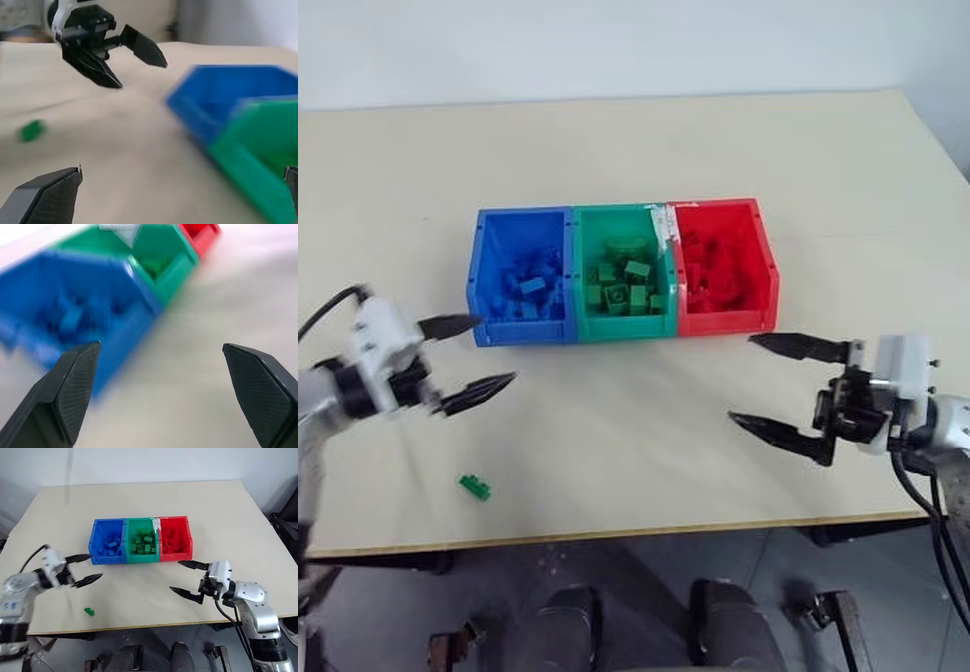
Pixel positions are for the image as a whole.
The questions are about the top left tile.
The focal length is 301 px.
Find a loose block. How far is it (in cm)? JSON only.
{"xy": [31, 131], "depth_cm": 32.6}
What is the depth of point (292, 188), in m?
0.10
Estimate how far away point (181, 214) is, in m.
0.26
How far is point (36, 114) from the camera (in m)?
0.38
